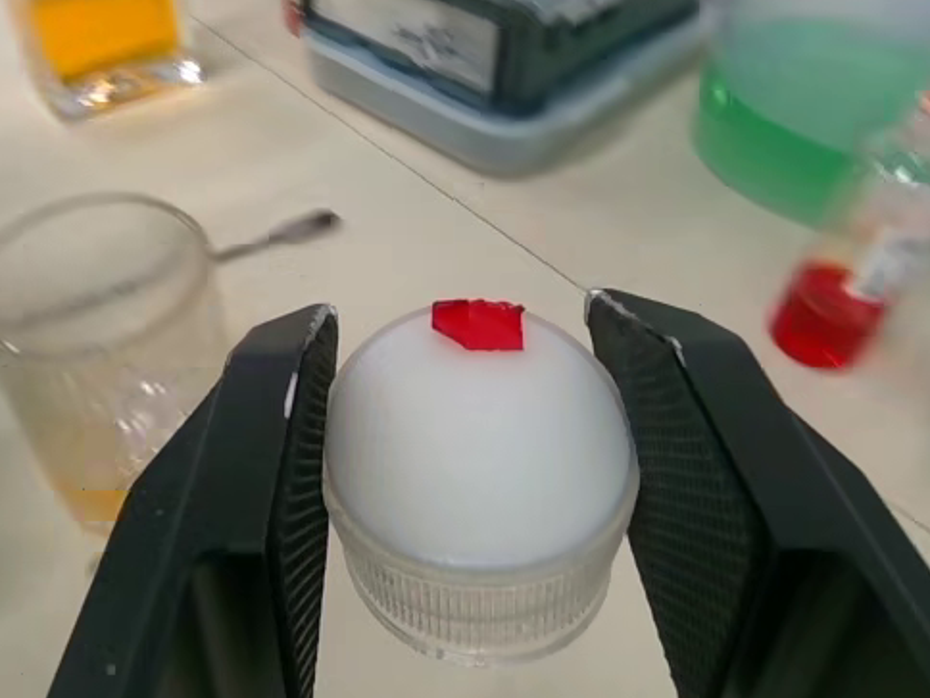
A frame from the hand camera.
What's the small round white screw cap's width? about 1.3 inches
